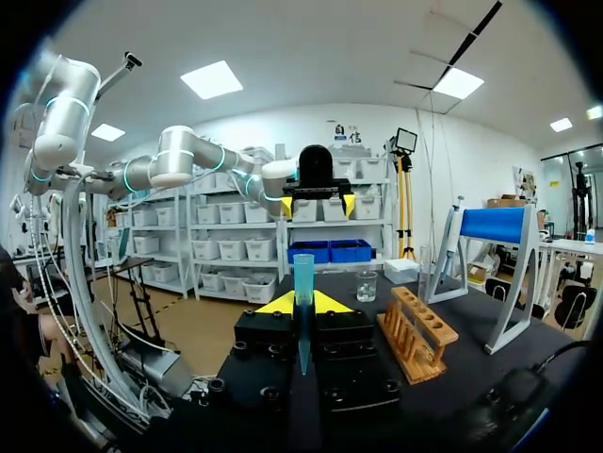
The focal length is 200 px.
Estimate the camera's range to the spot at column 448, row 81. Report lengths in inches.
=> 59.7 in
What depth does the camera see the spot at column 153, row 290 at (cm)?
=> 222.1 cm
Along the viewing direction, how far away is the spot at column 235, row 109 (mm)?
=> 2538 mm
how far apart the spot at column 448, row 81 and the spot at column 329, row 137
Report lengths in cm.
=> 185.5 cm
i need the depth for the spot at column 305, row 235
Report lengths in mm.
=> 2550 mm
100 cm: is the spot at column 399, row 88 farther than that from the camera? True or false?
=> true
